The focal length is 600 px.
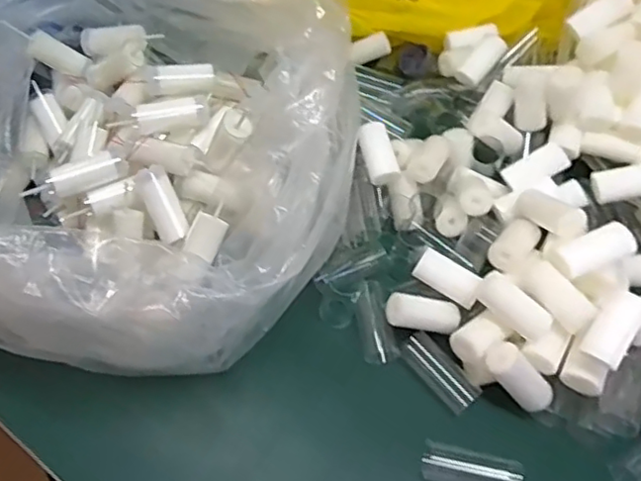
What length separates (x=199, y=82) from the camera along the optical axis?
41.1 centimetres

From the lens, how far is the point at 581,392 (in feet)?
1.214

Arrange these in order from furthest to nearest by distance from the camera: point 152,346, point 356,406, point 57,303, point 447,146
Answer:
point 447,146, point 356,406, point 152,346, point 57,303

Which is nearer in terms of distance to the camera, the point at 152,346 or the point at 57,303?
the point at 57,303

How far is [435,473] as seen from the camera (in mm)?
359

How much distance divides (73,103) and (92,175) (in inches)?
3.37

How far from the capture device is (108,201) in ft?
1.196

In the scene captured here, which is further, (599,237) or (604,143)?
(604,143)

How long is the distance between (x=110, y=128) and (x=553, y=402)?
32.3 cm

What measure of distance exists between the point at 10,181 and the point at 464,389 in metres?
0.315

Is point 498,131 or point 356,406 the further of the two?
point 498,131

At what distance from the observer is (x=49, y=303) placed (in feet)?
0.954

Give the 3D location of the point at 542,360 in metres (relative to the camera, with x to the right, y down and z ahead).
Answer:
(0.124, 0.068, 0.375)

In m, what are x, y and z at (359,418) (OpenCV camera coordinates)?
(0.020, 0.104, 0.371)

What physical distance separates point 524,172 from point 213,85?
0.745 ft

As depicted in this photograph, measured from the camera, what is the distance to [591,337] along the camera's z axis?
360 millimetres

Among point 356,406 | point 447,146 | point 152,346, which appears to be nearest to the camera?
point 152,346

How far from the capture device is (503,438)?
0.374 metres

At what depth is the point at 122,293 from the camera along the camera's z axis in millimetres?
297

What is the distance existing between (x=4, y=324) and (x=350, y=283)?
0.710 feet

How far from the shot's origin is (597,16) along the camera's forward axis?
1.518ft

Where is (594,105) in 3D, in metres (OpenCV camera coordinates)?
(0.187, -0.096, 0.447)

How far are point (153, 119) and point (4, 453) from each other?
93.4cm
